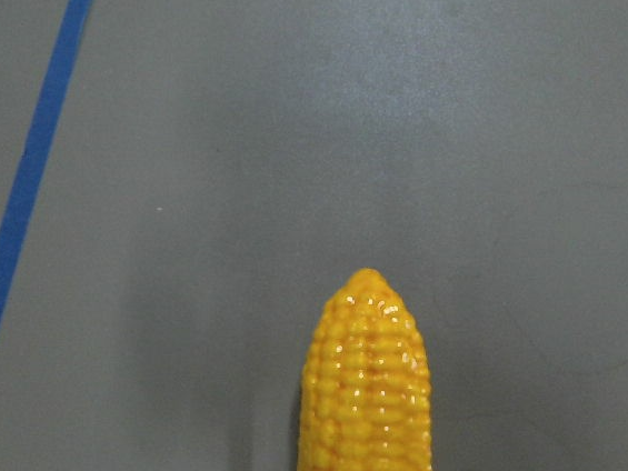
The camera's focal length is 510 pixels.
**Determine the distance from the spot at pixel (235, 88) to the spot at pixel (279, 413). (Unit: centimetres)**
12.2 cm.

**How long would a straight line from the spot at pixel (220, 292) to the spot at pixel (511, 297) be? (Unit: centimetres)**
10.4 cm.

**Find the distance between the spot at pixel (511, 297) and the camera. (Unit: centimetres)**
18.3 cm.

